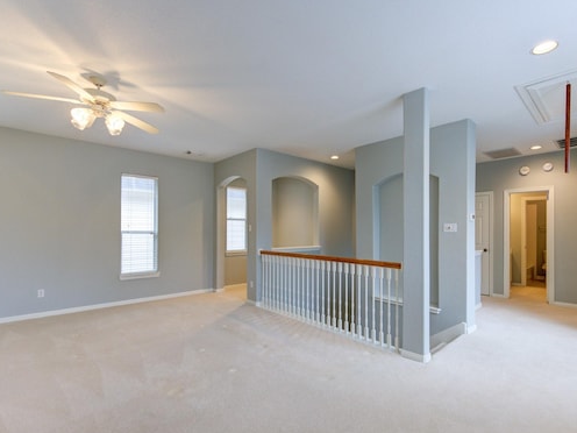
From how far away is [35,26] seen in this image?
220 cm

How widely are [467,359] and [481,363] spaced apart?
13cm

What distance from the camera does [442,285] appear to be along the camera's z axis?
3.89 meters

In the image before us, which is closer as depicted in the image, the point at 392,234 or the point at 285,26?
the point at 285,26

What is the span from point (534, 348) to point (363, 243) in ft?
8.44

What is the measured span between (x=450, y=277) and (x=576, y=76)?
7.94ft

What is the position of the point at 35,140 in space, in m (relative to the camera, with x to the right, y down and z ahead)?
(-3.63, -1.08, 4.65)

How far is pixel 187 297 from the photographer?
575cm

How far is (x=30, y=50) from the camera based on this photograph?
8.16 feet

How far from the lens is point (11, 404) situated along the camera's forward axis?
229cm

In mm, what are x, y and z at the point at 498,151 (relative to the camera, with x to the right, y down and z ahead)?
(3598, -1092, 4965)

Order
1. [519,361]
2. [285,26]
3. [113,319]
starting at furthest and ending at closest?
[113,319]
[519,361]
[285,26]

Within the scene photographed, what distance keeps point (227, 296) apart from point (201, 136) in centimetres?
302

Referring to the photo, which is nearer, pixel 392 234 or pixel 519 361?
pixel 519 361

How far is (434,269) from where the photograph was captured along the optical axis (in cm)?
420

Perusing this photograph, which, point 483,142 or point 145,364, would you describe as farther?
point 483,142

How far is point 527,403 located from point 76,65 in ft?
14.5

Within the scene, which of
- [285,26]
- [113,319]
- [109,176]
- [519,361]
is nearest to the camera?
[285,26]

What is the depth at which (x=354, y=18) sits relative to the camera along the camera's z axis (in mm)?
1995

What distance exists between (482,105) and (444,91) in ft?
2.08

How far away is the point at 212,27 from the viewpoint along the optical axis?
215cm

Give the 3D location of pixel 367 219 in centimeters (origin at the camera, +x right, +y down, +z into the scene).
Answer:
(132, 6, 492)

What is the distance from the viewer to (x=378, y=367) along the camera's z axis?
8.82ft
